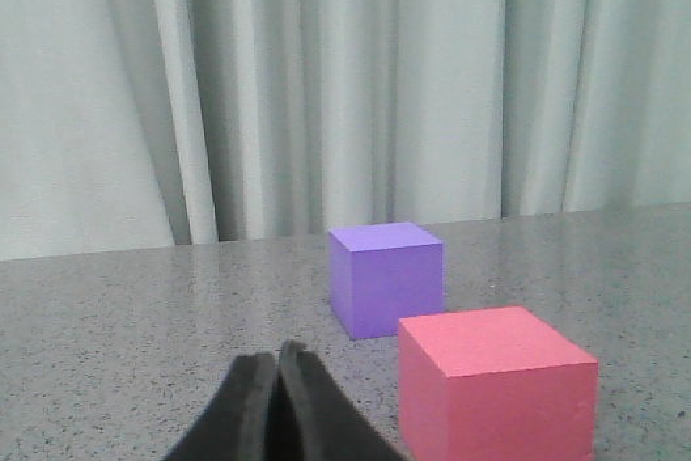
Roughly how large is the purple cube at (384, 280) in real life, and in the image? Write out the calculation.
Actual span ≈ 7.5 cm
Edges: (331, 283), (443, 277)
Span in pixels = √((443 - 331)² + (283 - 277)²) = 112 px
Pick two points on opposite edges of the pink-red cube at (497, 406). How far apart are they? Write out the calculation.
Actual span ≈ 8.2 cm
Edges: (399, 408), (594, 405)
Span in pixels = √((594 - 399)² + (408 - 405)²) = 195 px
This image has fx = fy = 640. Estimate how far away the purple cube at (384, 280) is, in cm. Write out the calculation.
Distance = focal length × actual span / span in pixels = 640 × 7.5 / 112 = 42.9 cm
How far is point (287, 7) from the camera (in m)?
0.638
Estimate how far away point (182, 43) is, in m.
0.608
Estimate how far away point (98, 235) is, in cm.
65.3
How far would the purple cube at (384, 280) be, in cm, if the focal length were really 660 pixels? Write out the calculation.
Distance = focal length × actual span / span in pixels = 660 × 7.5 / 112 = 44.2 cm
